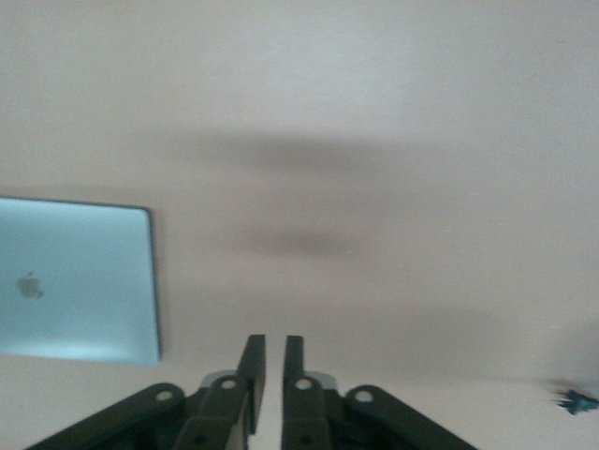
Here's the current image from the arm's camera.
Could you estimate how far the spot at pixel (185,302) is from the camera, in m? 0.443 metres
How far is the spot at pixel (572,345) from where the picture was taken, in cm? 44.3 centimetres
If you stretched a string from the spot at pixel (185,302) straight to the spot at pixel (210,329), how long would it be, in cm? 4.7 centimetres
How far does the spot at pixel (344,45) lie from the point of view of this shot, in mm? 349 millimetres
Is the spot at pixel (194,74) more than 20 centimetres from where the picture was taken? yes
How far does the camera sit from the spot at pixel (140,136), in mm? 384 millimetres
